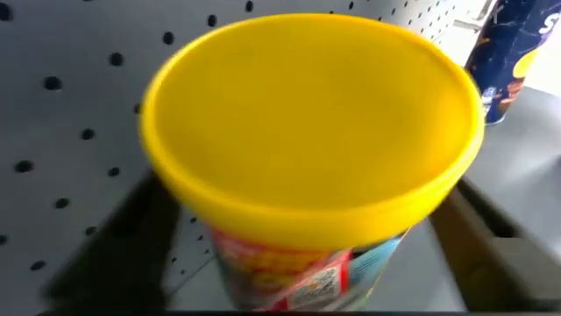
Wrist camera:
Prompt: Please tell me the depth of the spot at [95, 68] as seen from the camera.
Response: roughly 5.2 in

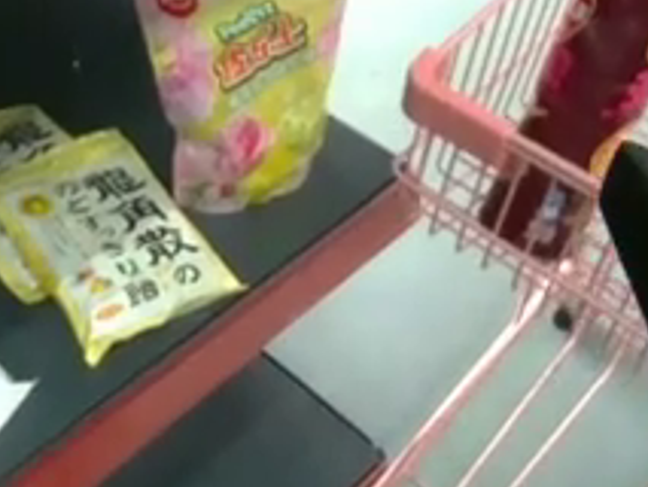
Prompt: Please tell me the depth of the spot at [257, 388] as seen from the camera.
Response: roughly 43.2 in

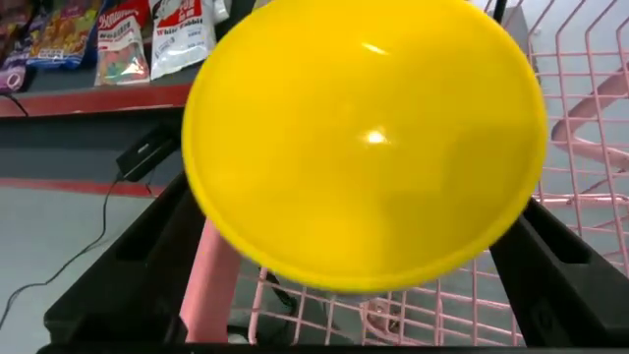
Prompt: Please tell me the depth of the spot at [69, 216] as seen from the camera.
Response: roughly 46.6 in

